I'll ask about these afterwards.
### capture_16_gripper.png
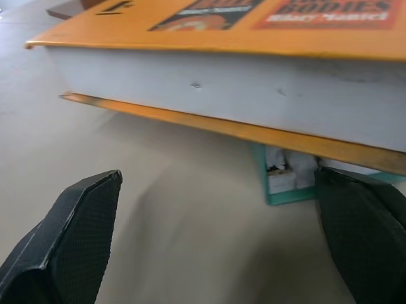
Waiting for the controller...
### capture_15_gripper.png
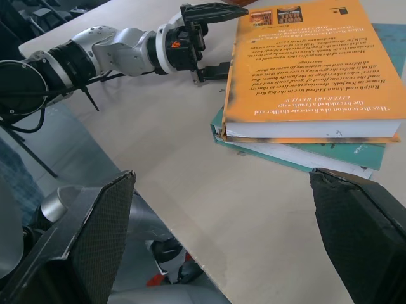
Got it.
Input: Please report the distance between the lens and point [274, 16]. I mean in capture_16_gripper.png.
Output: Approx. 0.092 m
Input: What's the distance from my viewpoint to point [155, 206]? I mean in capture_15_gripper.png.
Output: Approx. 0.268 m
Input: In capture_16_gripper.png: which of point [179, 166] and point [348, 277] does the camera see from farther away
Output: Point [179, 166]
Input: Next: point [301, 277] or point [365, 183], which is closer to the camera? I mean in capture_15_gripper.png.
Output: Point [365, 183]
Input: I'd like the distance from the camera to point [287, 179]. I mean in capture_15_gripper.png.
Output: Approx. 0.254 m
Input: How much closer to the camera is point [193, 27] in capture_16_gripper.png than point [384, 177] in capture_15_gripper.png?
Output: 0.138 m
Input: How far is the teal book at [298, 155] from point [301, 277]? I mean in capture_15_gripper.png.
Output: Approx. 0.110 m
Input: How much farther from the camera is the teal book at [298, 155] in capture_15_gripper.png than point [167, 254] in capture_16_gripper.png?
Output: 0.149 m
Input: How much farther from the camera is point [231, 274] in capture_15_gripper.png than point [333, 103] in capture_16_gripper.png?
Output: 0.141 m
